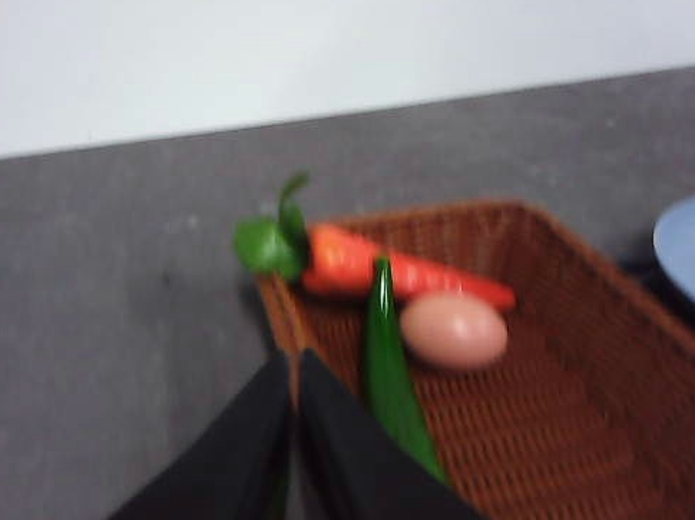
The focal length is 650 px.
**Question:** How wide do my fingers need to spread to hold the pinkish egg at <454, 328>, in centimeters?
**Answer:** 5.7 centimeters.

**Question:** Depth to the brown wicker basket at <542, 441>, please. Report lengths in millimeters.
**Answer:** 330 millimeters.

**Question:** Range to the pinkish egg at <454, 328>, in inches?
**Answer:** 14.0 inches.

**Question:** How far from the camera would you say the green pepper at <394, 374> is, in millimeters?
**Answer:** 337 millimeters.

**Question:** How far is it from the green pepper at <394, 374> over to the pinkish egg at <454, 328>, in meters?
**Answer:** 0.045 meters.

